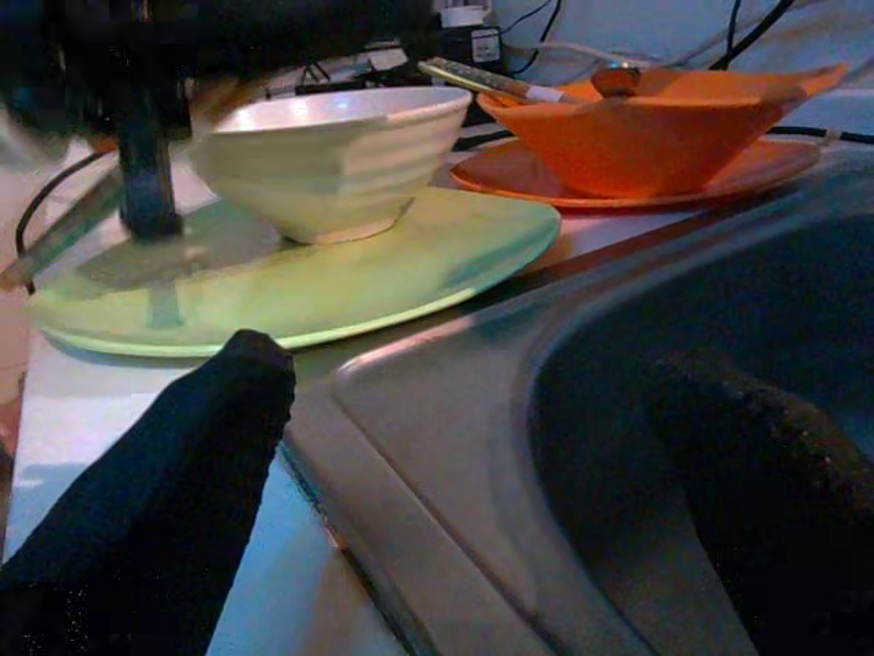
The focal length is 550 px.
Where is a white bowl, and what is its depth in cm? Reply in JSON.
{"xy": [329, 156], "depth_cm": 23.2}
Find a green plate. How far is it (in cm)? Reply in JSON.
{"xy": [343, 267], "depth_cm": 24.3}
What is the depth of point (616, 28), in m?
0.532
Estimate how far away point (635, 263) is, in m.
0.246
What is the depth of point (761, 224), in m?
0.276
